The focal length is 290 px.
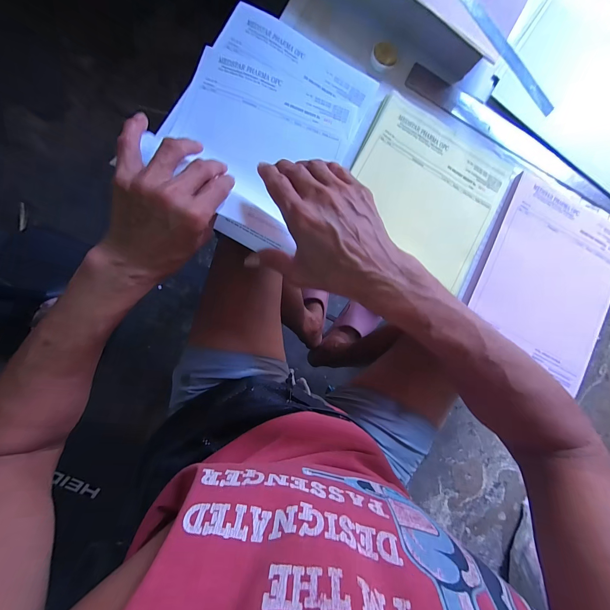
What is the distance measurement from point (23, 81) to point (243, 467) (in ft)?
4.954

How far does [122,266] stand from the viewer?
255mm

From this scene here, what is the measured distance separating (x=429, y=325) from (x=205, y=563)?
22.2 centimetres

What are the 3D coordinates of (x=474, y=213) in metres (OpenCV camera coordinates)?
(0.249, -0.135, 0.422)

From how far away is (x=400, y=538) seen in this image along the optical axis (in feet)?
0.638

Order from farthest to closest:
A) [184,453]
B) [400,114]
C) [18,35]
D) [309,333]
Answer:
[18,35] > [309,333] > [400,114] > [184,453]

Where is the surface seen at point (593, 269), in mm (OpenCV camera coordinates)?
(445, -55, 443)

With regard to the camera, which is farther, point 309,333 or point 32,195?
point 32,195

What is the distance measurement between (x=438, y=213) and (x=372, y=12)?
316mm

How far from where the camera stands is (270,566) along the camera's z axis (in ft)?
0.525

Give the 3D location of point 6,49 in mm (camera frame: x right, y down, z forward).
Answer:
(-988, -844, 950)

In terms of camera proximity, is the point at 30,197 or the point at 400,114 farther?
the point at 30,197

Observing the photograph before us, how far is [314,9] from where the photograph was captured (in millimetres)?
419

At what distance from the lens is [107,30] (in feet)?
3.770

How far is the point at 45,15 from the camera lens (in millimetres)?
1010

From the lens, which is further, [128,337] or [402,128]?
[128,337]

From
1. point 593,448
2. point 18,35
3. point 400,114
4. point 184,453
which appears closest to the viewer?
point 593,448

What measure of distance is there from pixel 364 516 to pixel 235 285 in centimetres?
36.2

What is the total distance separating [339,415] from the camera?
1.468 ft

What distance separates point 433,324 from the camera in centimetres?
24.4

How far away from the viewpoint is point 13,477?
23.9 cm

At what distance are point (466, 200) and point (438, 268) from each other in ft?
0.365

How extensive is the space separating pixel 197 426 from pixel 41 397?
176 millimetres
